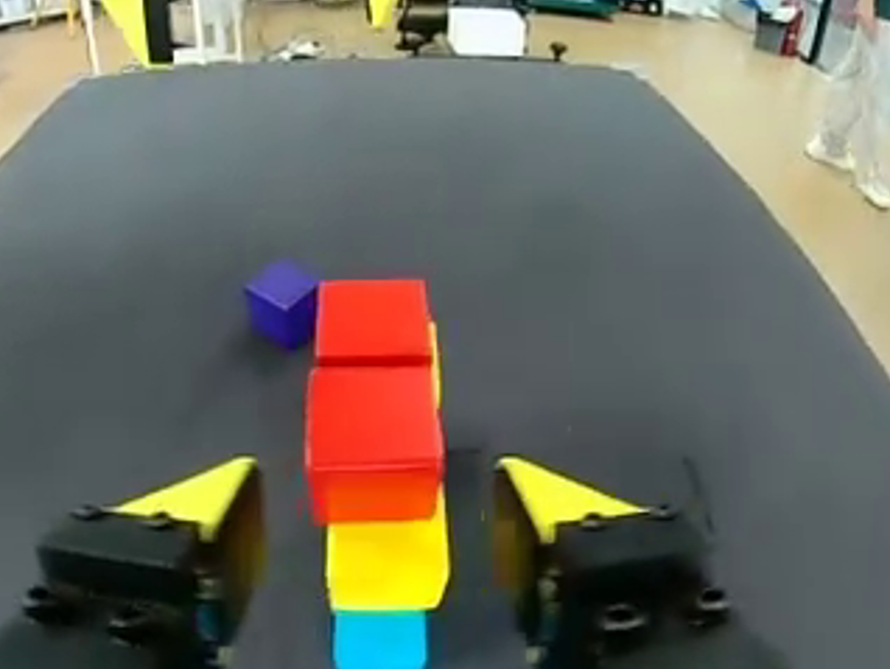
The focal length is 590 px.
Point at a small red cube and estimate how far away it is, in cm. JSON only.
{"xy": [370, 415], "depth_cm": 13.4}
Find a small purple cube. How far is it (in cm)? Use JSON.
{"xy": [284, 295], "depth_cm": 29.7}
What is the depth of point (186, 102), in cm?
55.5
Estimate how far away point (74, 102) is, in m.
0.564
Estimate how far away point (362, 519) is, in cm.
13.5
